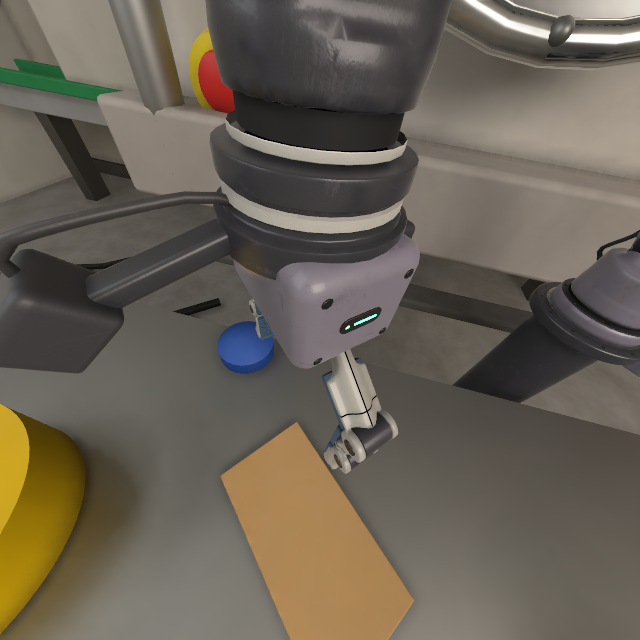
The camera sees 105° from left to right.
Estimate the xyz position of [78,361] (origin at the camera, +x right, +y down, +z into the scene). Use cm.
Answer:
(-6.9, 1.2, 7.0)

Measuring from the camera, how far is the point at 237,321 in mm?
1454

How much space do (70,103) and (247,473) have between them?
2.521 meters

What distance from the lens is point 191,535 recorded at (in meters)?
0.283

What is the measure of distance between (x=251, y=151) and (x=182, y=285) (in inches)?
70.24

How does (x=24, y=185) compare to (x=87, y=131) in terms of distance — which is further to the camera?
(x=87, y=131)

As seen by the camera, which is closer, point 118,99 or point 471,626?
point 471,626

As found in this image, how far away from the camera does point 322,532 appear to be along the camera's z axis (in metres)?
0.291

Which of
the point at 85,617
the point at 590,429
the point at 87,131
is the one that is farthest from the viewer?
the point at 87,131

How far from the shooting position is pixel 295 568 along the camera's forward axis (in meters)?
0.269

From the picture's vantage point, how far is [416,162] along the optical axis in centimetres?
7.1

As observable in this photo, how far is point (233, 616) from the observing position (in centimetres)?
24.8

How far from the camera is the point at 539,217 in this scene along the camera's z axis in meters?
0.577

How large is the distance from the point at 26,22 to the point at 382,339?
3.474m

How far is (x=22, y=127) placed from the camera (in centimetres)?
201.1

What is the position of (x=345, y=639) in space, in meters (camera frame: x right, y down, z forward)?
(0.025, 0.315, 0.241)

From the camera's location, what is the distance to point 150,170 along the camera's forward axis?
0.725m

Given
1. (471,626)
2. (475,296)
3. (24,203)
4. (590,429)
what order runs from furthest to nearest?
(24,203)
(475,296)
(590,429)
(471,626)

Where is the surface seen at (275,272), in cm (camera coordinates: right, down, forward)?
(-1.3, -1.4, 7.4)

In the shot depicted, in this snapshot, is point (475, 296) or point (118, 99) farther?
point (475, 296)

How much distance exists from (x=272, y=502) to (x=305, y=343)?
12.46 inches

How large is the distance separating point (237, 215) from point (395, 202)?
0.151 feet

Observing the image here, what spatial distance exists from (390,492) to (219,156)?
0.404 metres
